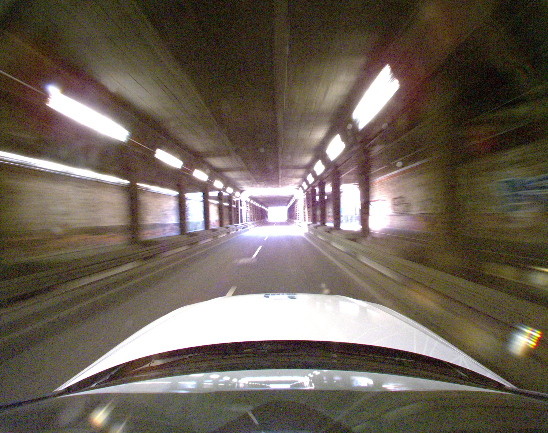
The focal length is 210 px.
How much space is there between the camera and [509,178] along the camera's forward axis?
314 inches

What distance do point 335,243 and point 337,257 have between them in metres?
2.00

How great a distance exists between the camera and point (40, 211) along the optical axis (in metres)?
9.45

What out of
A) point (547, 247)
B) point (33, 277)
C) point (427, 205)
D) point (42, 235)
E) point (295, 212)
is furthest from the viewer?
point (295, 212)

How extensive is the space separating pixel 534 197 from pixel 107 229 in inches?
811

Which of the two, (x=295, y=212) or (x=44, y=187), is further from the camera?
(x=295, y=212)

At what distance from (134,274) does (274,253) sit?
4.89 metres

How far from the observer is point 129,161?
6.76 meters

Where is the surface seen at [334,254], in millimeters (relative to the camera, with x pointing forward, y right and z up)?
(7455, 2050, -1404)

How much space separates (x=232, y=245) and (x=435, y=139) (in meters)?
10.5

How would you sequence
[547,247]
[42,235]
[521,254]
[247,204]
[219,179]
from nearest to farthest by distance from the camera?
1. [521,254]
2. [547,247]
3. [42,235]
4. [219,179]
5. [247,204]

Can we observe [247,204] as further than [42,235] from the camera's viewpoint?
Yes

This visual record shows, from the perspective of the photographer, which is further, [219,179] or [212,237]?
[219,179]

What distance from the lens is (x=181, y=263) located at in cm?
729

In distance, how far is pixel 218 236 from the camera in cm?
1460

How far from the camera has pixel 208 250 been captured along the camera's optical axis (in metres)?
10.3

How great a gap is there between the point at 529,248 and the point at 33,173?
19.1 metres

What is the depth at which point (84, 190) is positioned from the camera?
1163 centimetres

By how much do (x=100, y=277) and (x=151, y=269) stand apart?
135 centimetres

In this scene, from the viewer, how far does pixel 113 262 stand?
530cm

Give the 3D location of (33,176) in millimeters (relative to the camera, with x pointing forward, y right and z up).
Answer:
(9232, -11014, 1717)

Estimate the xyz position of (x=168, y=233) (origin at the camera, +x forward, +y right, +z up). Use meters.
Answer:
(19.93, -10.64, -1.72)

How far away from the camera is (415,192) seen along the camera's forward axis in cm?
1350
